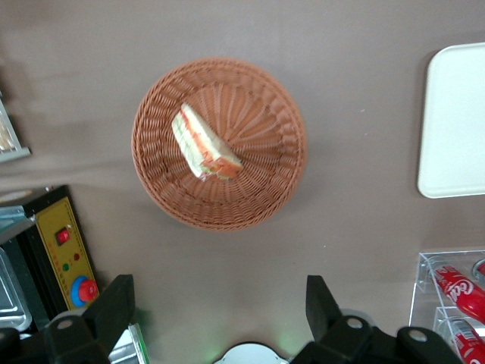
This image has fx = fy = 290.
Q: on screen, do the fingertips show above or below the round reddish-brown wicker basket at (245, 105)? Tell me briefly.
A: In the image, the fingertips are below the round reddish-brown wicker basket at (245, 105).
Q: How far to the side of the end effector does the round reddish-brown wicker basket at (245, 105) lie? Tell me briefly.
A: 15 mm right or so.
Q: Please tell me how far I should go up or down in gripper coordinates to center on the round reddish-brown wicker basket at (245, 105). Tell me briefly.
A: It's 131 mm up.
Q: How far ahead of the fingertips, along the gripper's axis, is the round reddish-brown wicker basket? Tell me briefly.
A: About 373 mm along the axis.
